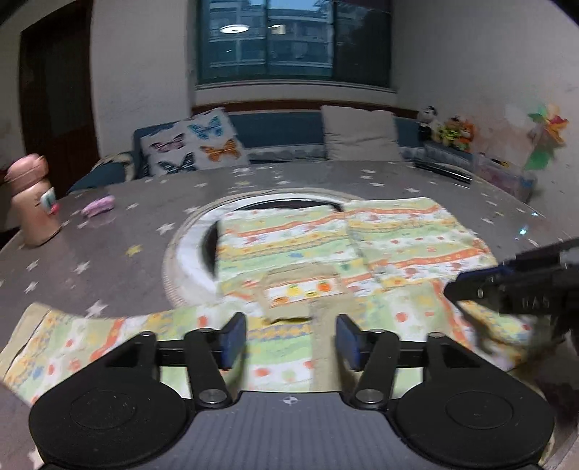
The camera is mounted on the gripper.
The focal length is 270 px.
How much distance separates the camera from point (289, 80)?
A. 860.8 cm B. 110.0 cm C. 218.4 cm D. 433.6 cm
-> C. 218.4 cm
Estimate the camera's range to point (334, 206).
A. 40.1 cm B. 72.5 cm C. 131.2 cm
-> A. 40.1 cm
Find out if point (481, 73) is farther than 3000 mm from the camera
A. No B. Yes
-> A. No
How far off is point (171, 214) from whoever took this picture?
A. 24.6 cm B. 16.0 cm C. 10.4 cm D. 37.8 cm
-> D. 37.8 cm
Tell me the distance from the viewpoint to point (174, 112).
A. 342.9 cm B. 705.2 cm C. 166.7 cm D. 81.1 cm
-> C. 166.7 cm
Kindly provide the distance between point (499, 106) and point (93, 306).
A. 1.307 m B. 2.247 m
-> B. 2.247 m
